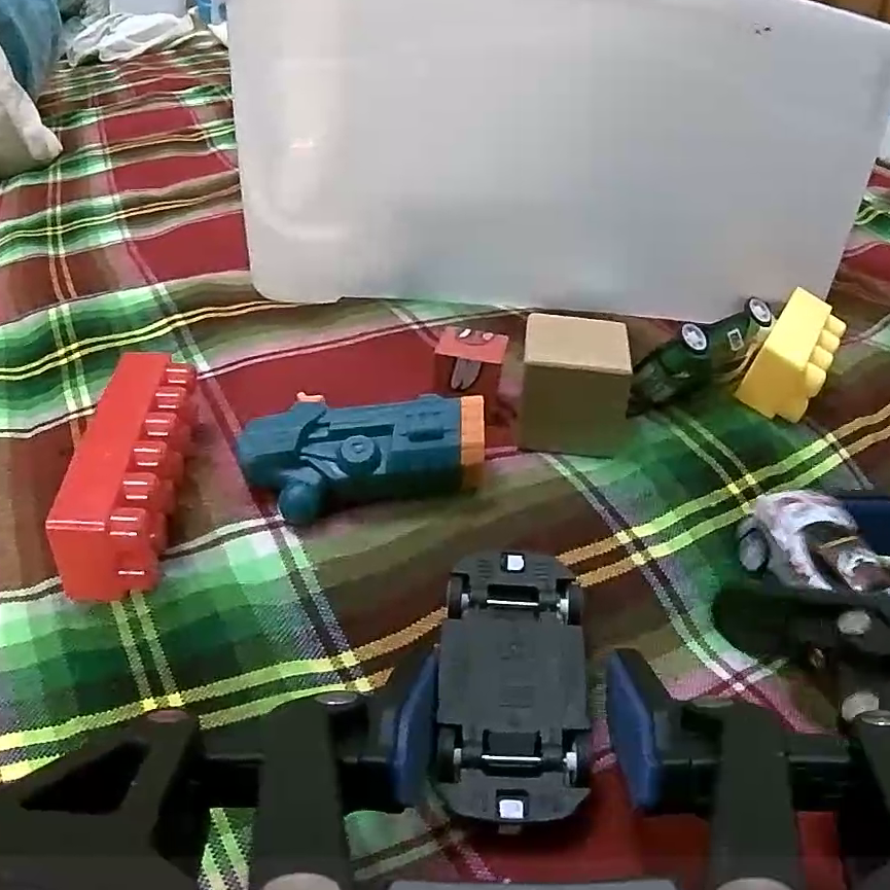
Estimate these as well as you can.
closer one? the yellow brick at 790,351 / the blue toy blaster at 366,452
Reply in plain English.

Of the yellow brick at 790,351 and the blue toy blaster at 366,452, nearest the camera position is the blue toy blaster.

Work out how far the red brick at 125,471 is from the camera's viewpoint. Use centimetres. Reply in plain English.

The red brick at 125,471 appears at a camera distance of 15.6 cm.

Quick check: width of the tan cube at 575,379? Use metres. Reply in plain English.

To fit around the tan cube at 575,379, the fingers should spread 0.029 m.

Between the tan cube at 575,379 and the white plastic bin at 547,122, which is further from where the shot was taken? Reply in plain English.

In this photo, of the white plastic bin at 547,122 and the tan cube at 575,379, the more distant one is the white plastic bin.

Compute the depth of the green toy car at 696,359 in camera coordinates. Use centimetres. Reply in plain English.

The z-distance from the camera to the green toy car at 696,359 is 21.8 cm.

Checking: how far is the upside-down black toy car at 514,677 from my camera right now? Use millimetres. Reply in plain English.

The distance between the lens and the upside-down black toy car at 514,677 is 145 mm.

